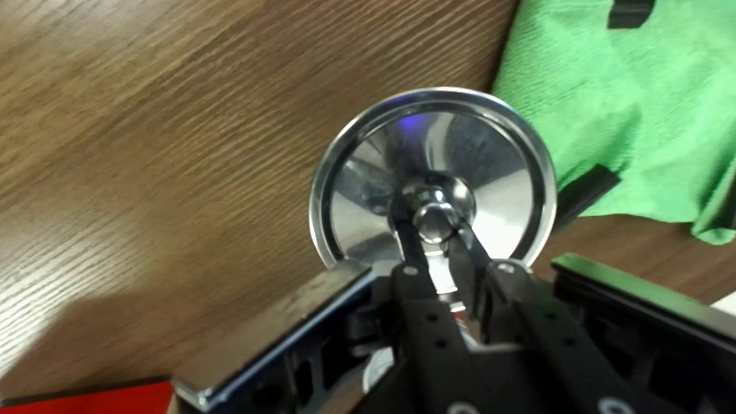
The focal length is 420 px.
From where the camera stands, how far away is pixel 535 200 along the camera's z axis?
178mm

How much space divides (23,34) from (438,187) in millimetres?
191

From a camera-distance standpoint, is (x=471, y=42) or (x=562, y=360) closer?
(x=562, y=360)

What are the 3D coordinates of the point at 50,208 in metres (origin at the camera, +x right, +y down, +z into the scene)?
(-0.164, 0.000, 0.217)

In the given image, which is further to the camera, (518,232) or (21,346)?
(21,346)

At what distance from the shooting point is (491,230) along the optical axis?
0.182 metres

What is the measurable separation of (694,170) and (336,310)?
0.878 feet

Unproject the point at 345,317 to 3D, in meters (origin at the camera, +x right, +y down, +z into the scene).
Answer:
(-0.006, 0.029, 0.110)

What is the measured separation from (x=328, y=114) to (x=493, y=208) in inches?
3.82

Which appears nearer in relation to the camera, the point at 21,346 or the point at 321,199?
the point at 321,199

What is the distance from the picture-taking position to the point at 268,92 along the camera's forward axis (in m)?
0.210

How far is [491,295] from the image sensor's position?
11.9 cm

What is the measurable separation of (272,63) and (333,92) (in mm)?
33

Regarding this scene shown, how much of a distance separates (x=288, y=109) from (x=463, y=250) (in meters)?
0.119

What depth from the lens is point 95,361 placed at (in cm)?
26.0

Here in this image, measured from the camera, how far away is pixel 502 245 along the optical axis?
185mm

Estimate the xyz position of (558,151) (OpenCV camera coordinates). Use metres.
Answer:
(0.107, -0.033, 0.240)

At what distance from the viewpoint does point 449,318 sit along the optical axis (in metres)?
0.097

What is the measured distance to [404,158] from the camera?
16.8 centimetres

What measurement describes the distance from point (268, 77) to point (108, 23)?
2.79 inches

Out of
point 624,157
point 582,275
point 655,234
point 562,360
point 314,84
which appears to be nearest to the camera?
point 562,360

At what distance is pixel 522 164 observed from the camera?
171 mm

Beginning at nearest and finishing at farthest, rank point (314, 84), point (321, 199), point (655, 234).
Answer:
point (321, 199)
point (314, 84)
point (655, 234)
